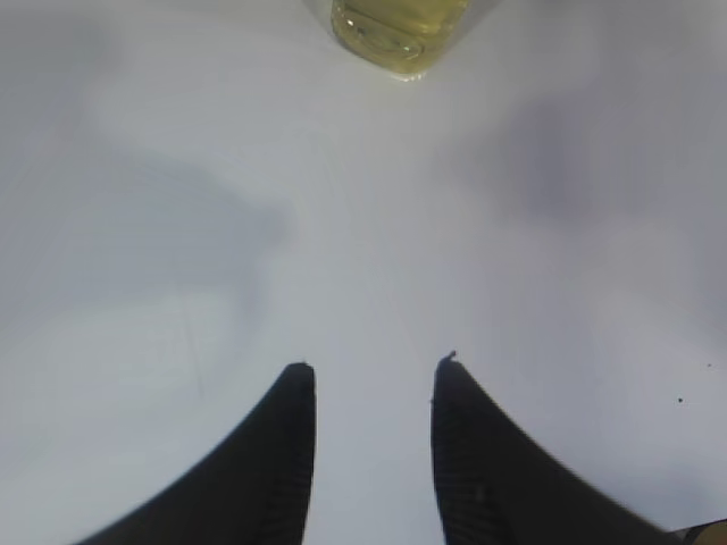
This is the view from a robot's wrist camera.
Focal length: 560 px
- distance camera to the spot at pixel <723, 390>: 12.4 inches
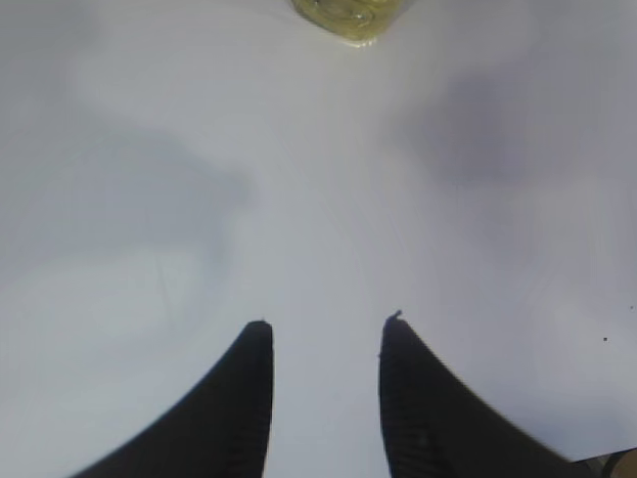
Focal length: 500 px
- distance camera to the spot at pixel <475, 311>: 12.0 inches
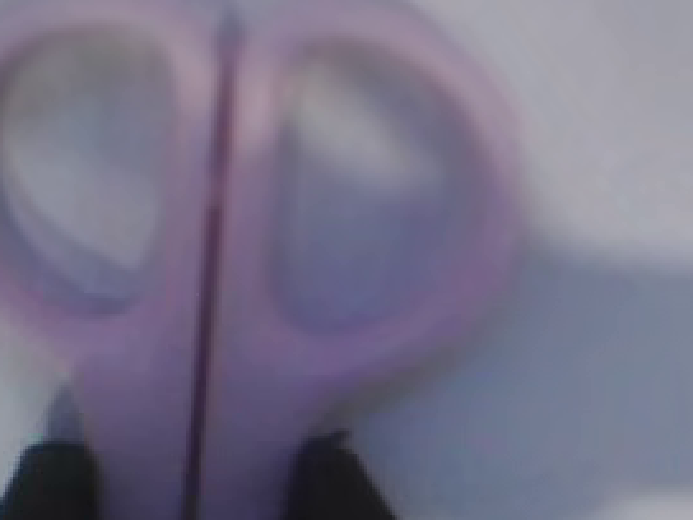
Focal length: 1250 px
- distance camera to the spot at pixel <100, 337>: 4.3 inches
